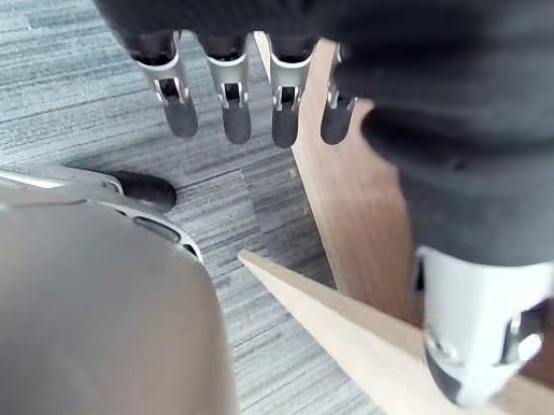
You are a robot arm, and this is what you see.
In this image, the depth of point (48,391) is roughly 0.078 m.
Relative to the camera, point (394,375) sits at a depth of 0.201 m.
Point (279,18) sits 0.059 m from the camera.
